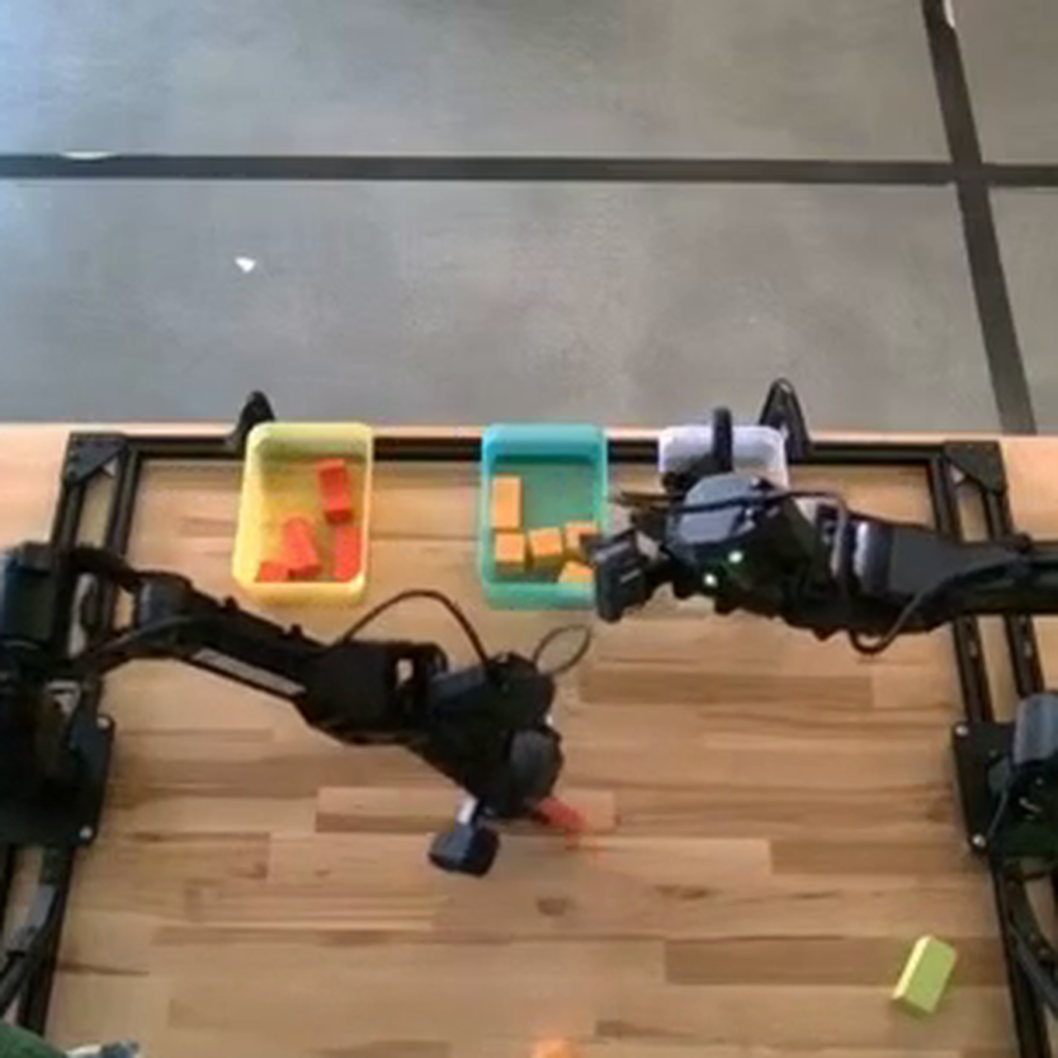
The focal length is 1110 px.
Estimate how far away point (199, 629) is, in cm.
73.1
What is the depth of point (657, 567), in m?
0.85
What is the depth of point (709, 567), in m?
0.83
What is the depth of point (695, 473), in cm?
81.9
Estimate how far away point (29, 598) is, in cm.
70.0
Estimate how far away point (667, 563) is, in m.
0.86
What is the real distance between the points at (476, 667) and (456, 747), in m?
0.10
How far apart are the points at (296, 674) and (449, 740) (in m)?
0.17
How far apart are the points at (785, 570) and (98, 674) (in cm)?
46.5
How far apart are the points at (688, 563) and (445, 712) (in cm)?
22.2
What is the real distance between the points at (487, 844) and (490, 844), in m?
0.004
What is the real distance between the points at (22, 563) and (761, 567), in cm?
48.7
